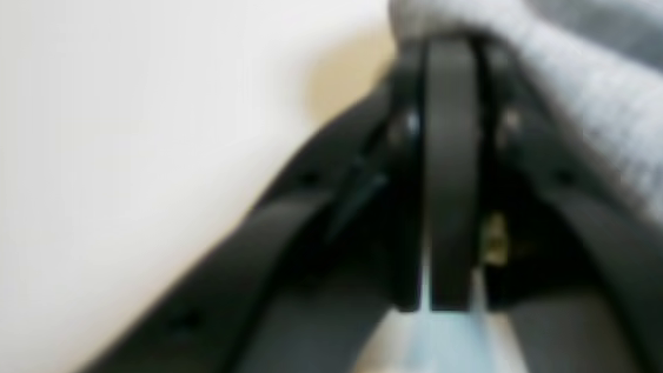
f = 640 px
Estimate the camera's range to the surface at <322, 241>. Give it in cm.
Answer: 7.9 cm
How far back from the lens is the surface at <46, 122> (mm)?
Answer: 167 mm
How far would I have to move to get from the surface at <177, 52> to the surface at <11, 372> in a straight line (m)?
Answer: 0.079 m
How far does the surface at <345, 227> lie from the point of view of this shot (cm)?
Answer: 8.4 cm
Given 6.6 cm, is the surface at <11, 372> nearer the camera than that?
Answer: no
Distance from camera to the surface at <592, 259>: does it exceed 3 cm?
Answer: yes
